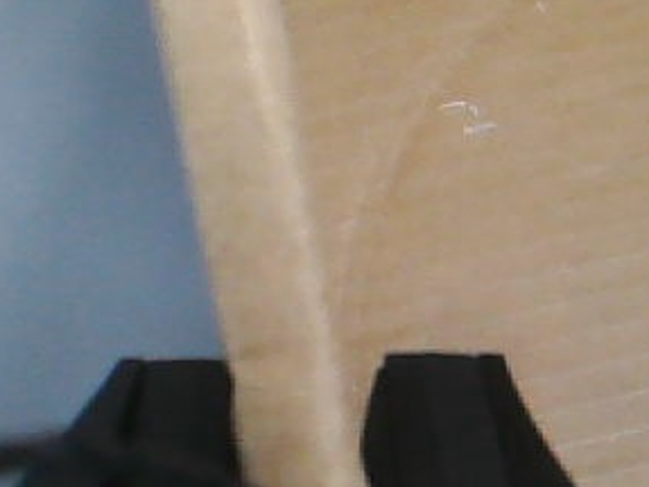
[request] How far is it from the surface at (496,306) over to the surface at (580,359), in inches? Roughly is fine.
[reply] About 1 in.
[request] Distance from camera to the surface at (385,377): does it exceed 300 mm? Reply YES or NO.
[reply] NO.
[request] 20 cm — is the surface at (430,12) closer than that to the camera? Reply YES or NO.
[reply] NO.
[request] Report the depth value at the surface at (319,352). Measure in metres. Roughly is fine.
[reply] About 0.10 m.
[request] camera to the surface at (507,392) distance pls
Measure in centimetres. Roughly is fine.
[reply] About 11 cm.
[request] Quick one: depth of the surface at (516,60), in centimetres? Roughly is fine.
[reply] About 31 cm.
